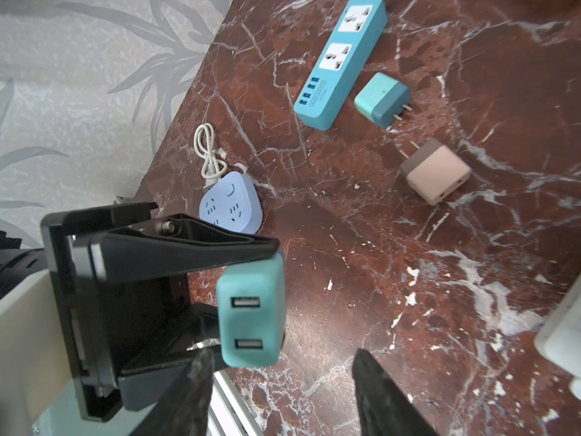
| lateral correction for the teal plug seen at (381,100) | right |
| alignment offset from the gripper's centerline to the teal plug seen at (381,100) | 11.7 centimetres to the right, 7.5 centimetres up |
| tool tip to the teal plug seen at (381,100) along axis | 23.5 centimetres |
